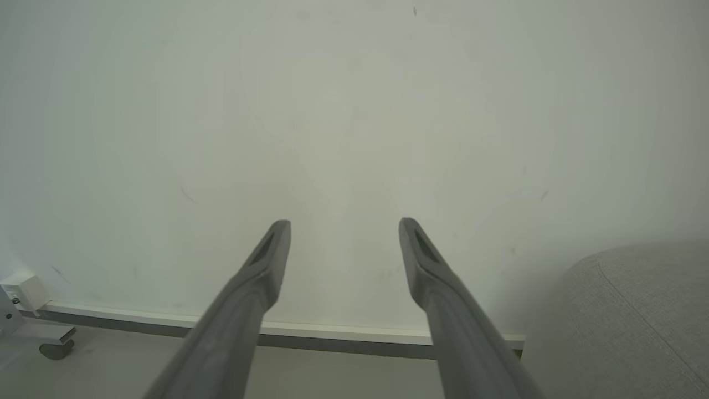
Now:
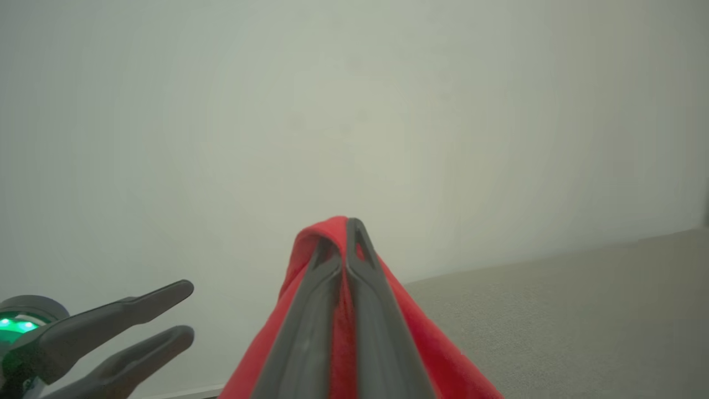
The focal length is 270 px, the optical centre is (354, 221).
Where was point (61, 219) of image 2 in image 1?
[123, 115]
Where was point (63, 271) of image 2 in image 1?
[134, 184]
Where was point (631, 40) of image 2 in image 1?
out of view
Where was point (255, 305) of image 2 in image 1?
[357, 254]
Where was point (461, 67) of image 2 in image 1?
out of view
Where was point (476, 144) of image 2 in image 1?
out of view
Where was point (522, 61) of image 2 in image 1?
out of view
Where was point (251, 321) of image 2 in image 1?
[350, 275]
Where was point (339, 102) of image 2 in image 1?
out of view
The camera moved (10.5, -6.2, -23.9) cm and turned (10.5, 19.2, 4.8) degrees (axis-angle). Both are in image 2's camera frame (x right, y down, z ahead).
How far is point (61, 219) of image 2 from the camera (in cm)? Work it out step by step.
Same point in image 1: (123, 115)
Lens distortion: too large to triangulate
Depth ≈ 52.9 cm
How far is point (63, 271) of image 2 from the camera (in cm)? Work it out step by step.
Same point in image 1: (134, 184)
Lens distortion: too large to triangulate
Depth ≈ 55.1 cm
